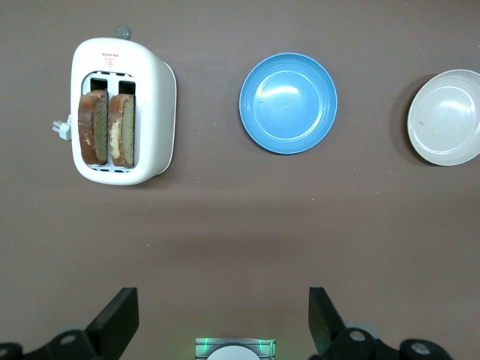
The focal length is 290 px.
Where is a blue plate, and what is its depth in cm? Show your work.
Position in the image: (289, 93)
Edges: (288, 53), (288, 154)
Size in the image = 154 - 53 = 101 px
Real size ≈ 19.9 cm
Depth = focal length * real size / size in the image = 290 * 19.9 / 101 = 57.1 cm
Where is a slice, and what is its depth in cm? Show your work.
Position in the image: (92, 106)
Edges: (92, 163), (93, 91)
Size in the image = sqrt((93 - 92)^2 + (163 - 91)^2) = 72 px
Real size ≈ 10.2 cm
Depth = focal length * real size / size in the image = 290 * 10.2 / 72 = 41.1 cm
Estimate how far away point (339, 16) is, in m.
0.580
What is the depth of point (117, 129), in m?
0.389
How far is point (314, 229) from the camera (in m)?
0.662
